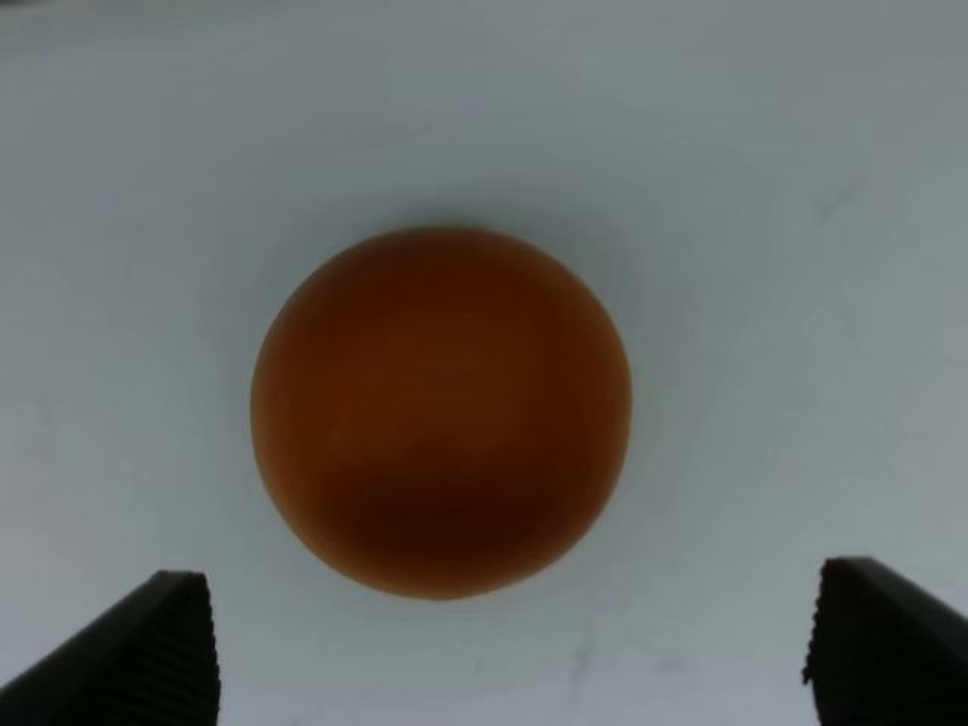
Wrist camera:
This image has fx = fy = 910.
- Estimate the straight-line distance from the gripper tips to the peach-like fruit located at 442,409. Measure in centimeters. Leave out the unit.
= 2.8
